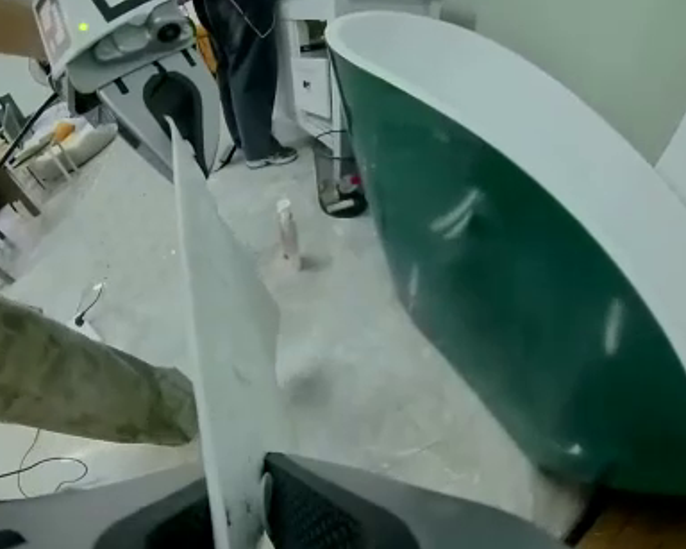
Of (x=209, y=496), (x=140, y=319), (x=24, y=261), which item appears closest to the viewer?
(x=209, y=496)

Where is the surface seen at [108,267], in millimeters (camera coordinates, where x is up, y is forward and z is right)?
(72, 866, -965)

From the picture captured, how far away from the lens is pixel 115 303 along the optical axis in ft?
2.505

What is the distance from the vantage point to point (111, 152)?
5.188ft

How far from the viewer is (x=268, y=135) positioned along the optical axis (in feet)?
3.936

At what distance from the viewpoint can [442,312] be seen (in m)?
0.659

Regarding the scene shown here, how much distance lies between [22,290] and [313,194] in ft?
5.038

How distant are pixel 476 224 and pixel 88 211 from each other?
1781 millimetres

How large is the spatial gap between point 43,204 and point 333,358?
2.275 m

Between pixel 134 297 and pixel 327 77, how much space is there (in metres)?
1.076

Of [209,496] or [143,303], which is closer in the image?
[209,496]

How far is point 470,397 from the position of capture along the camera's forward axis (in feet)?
2.295

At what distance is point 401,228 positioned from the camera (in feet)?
2.040

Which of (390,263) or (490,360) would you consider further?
(390,263)

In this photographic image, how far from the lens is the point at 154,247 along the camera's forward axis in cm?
94.6

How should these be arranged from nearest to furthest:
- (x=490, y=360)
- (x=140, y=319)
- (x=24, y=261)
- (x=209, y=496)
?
(x=209, y=496) < (x=490, y=360) < (x=140, y=319) < (x=24, y=261)

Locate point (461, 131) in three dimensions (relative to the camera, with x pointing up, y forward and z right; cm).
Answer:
(19.3, 36.2, 16.6)

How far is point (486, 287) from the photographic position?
490 millimetres

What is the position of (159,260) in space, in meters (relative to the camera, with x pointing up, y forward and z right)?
(0.081, 0.906, -0.703)

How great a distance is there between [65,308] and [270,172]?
3.675 ft

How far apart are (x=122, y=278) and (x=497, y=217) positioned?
1165mm

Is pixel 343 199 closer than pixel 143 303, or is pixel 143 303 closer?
pixel 143 303

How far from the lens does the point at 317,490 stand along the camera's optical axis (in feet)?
0.229
